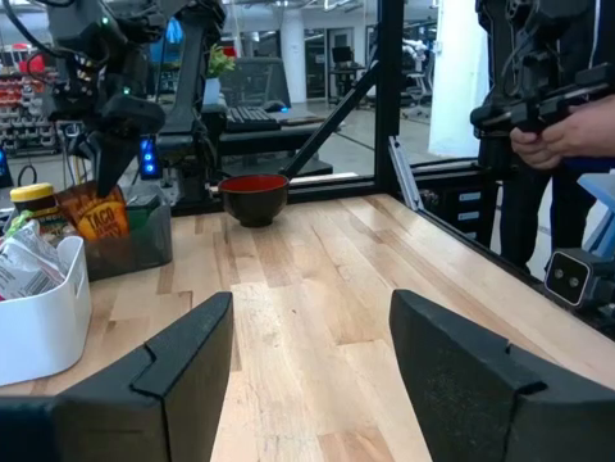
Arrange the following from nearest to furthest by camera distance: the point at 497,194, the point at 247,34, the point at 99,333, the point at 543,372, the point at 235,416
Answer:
the point at 543,372
the point at 235,416
the point at 99,333
the point at 497,194
the point at 247,34

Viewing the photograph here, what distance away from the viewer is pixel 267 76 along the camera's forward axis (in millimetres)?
1972

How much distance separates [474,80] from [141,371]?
14.040 feet

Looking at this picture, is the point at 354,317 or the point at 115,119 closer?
the point at 354,317

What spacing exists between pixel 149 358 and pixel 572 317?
44.5cm

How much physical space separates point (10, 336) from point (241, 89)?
1747 mm

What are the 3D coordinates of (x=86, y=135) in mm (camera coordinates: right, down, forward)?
(-282, -122, 508)

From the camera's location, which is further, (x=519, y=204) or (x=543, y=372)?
(x=519, y=204)

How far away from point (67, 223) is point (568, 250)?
21.44 inches

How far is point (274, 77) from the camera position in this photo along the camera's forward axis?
6.543 feet

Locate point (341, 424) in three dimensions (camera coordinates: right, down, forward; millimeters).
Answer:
(24, 137, 296)

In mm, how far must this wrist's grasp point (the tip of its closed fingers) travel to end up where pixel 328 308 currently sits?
334

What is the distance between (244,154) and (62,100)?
0.82 m

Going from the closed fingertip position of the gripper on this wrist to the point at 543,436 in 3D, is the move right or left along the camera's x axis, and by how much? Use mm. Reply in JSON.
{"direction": "right", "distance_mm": 29}

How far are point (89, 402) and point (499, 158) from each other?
93.1 cm

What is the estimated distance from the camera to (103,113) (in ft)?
1.45

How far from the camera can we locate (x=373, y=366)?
352 millimetres

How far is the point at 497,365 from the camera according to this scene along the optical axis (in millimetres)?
69

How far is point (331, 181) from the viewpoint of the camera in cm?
83.9

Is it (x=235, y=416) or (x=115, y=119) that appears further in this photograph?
(x=115, y=119)

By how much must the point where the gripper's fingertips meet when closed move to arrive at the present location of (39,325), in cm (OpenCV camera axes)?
(-22.2, 5.7, 21.1)

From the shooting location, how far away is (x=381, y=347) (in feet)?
1.23

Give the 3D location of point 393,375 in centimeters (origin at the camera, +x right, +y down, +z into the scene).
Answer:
(6.9, 11.7, 34.1)

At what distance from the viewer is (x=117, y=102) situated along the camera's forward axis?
16.93 inches

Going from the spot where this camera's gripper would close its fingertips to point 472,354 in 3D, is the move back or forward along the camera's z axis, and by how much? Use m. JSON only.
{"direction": "back", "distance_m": 0.037}

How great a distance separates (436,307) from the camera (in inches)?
3.79

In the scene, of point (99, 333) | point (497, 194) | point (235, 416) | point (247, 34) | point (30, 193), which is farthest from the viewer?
point (247, 34)
